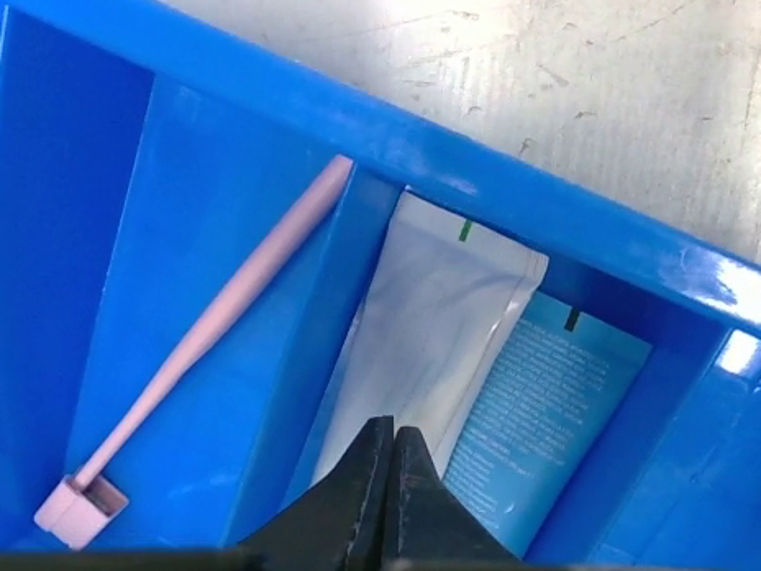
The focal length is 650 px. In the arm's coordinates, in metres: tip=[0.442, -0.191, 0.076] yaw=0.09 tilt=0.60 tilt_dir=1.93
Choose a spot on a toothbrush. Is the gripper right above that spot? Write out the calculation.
Toothbrush: pixel (86, 501)
Spot straight below the gripper: (427, 382)
Offset right in the image ~ -0.121 m
Offset up in the image ~ -0.051 m
Image right, in the arm's axes = (cos(yaw), sin(yaw)) = (cos(0.09), sin(0.09)) = (0.996, 0.090)
Image up, in the arm's axes = (-sin(yaw), cos(yaw)) = (-0.090, 0.996)
Move = offset right * image right + offset up * image up = -0.121 * (0.996, 0.090) + (-0.051) * (-0.090, 0.996) = (-0.116, -0.062) m
New position = tip + move = (0.442, -0.191) + (-0.116, -0.062) = (0.326, -0.253) m
Length of the move = sqrt((-0.116)**2 + (-0.062)**2) = 0.132 m
Lined up (within 0.02 m)? 0.132 >= 0.02, so no
